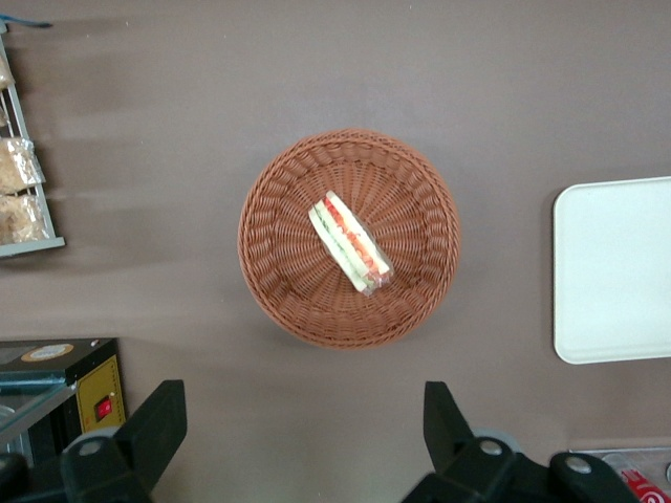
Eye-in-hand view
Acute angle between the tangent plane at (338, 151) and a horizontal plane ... 61 degrees
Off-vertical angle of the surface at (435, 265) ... 31 degrees
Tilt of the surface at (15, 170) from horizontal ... 10 degrees
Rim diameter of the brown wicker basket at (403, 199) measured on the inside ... 27.4 cm
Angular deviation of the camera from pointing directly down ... 8 degrees
